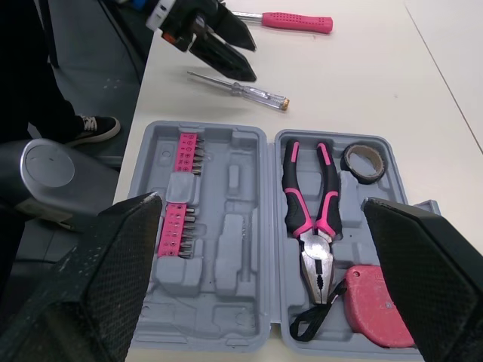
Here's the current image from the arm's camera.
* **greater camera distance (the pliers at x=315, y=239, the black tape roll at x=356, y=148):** black tape roll
